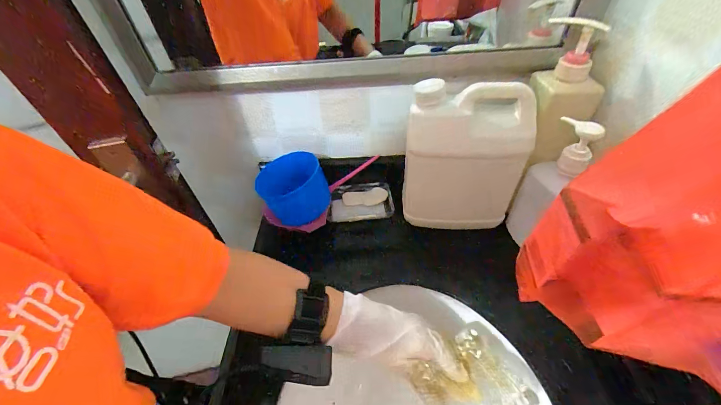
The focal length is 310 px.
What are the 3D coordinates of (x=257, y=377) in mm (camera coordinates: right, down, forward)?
(-100, 170, 299)

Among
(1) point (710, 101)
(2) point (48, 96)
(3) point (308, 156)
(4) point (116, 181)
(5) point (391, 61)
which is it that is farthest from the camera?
(3) point (308, 156)

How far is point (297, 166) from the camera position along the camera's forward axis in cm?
49.4

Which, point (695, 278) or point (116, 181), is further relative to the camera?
point (116, 181)

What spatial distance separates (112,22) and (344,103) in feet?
1.01

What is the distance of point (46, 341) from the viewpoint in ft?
0.53

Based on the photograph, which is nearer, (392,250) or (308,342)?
(308,342)

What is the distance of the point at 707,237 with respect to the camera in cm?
12.5

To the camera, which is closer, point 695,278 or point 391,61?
point 695,278

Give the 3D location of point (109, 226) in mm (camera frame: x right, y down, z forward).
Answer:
(-198, 19, 243)

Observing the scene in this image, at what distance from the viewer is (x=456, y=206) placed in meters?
0.46

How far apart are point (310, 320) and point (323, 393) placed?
0.16 m

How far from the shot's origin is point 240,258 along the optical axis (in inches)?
12.44

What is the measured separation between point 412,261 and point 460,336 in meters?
0.14

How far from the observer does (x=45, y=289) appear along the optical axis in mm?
172

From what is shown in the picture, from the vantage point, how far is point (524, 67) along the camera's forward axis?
1.362ft

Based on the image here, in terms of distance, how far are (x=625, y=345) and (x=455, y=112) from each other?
0.28 m

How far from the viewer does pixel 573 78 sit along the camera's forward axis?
359 mm

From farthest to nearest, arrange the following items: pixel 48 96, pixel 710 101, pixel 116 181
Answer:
pixel 48 96 → pixel 116 181 → pixel 710 101

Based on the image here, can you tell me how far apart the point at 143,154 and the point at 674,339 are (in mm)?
496

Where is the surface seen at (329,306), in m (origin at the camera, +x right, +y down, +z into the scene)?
(-0.033, 0.112, 0.331)

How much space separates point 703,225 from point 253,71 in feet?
1.50

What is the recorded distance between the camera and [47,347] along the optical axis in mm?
160
